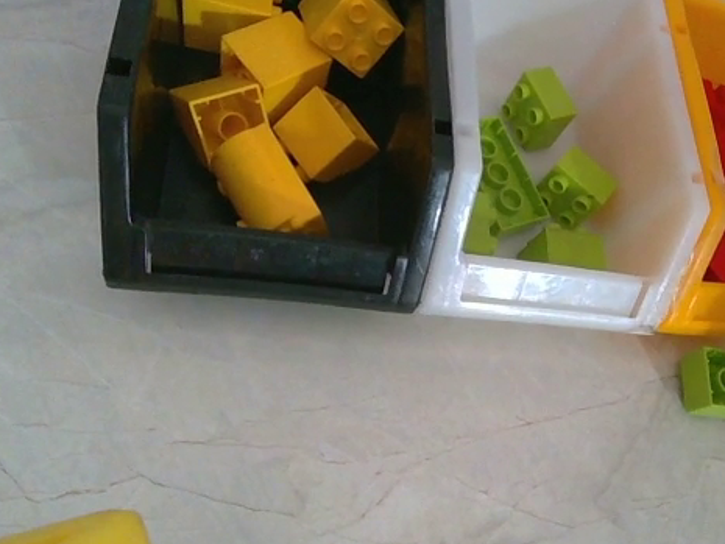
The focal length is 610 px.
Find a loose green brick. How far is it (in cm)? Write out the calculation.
Position in the image: (719, 382)
Opposite edges: (718, 348), (718, 418)
Size in the image = 418 − 348 = 70 px
Actual size ≈ 3.6 cm
Depth = focal length × actual size / size in the image = 610 × 3.6 / 70 = 31.4 cm
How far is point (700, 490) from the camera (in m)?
0.312
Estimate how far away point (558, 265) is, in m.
0.274
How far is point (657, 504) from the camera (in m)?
0.300
